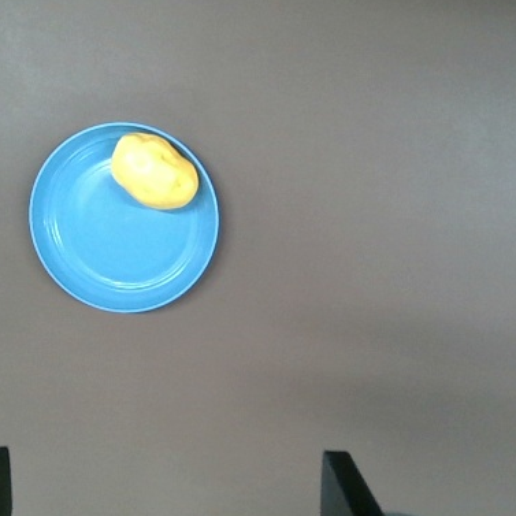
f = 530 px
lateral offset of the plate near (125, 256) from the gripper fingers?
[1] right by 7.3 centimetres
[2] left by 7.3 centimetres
2

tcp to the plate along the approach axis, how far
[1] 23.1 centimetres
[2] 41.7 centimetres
2

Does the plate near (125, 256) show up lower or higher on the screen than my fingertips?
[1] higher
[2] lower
1

